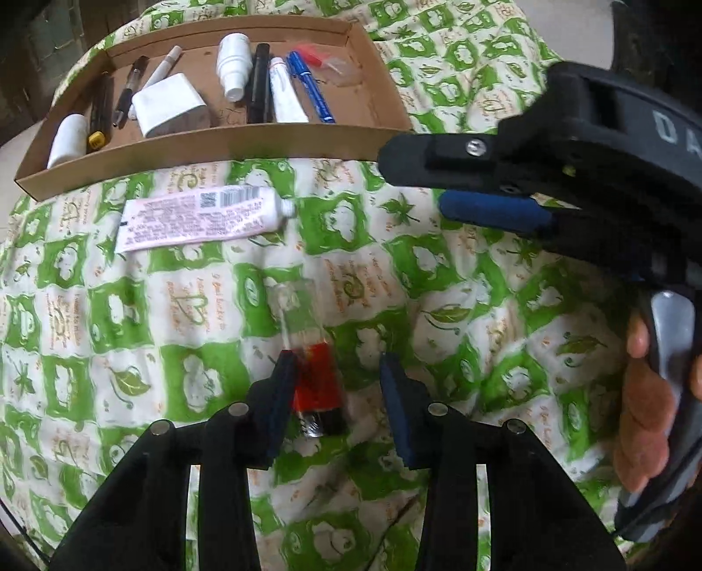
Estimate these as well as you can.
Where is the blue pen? The blue pen is in the cardboard tray, next to a white tube.
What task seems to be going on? A gripper seems to be about to pick up a clear and red object from the patterned cloth.
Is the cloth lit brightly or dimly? Brightly
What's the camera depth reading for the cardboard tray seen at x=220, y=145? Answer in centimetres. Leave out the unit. 13.2
